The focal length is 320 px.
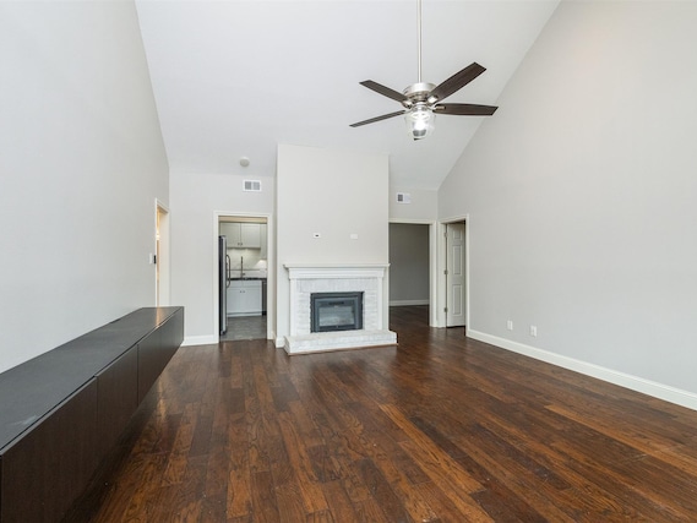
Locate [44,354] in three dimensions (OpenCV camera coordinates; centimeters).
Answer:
(-164, 50, 169)

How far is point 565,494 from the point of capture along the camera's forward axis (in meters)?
1.86

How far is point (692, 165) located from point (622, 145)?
660 mm

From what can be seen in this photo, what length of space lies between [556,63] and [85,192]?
523cm

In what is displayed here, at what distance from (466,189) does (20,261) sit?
5.82 meters

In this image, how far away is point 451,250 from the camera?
6.68 m

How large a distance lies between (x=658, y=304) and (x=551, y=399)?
139 cm

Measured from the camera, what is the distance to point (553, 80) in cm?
421

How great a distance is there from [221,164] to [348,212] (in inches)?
87.1

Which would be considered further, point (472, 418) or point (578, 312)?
point (578, 312)

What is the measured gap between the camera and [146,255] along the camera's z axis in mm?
3579

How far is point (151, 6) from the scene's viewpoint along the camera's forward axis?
3.20 meters

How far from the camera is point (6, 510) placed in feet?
2.72

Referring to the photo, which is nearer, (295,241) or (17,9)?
(17,9)

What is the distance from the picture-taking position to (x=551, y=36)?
165 inches

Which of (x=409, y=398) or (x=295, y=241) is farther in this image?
(x=295, y=241)

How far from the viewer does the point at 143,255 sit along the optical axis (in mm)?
3494

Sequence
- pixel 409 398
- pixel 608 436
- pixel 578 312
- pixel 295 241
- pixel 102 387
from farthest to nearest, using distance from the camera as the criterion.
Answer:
pixel 295 241
pixel 578 312
pixel 409 398
pixel 608 436
pixel 102 387

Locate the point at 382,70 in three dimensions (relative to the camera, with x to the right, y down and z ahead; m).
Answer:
(0.43, -2.47, 4.20)

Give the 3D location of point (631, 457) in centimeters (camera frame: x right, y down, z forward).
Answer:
(189, 131, 224)

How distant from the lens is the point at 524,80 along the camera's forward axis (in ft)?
15.0

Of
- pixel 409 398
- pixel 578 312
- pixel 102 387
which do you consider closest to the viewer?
pixel 102 387

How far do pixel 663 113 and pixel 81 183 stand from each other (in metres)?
4.95
